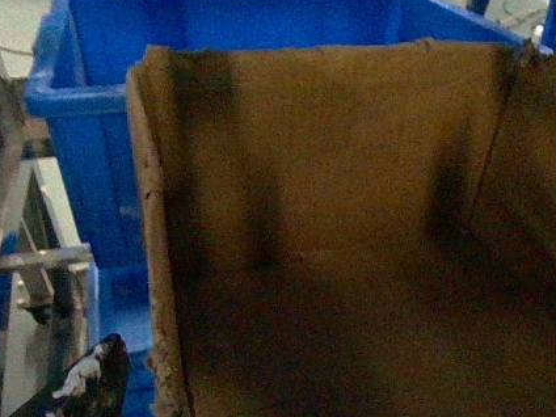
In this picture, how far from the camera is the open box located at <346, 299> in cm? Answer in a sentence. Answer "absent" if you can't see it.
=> The depth is 44.4 cm.
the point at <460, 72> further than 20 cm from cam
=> Yes
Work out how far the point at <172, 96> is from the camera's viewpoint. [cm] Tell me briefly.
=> Approximately 36.3 cm.
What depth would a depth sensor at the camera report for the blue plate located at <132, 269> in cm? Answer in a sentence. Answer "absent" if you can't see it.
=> absent
